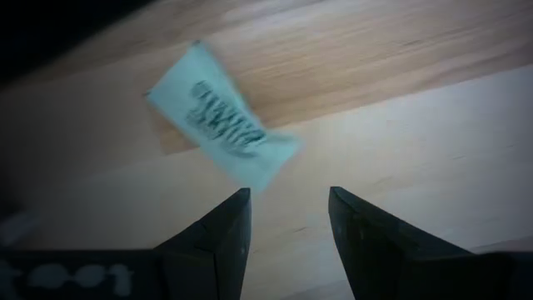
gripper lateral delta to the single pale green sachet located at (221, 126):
3 cm left
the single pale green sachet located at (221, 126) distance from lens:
12 cm
